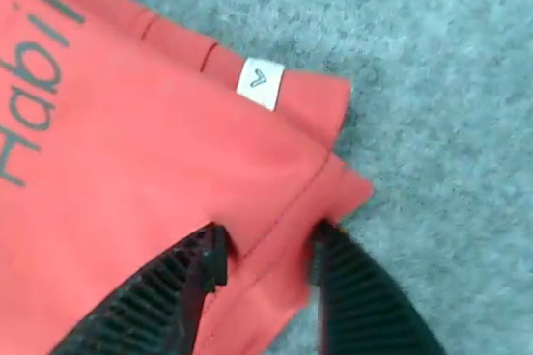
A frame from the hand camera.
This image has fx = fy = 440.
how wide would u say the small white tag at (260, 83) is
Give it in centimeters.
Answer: Maybe 1.2 centimeters.
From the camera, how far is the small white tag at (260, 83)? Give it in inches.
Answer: The depth is 4.9 inches.
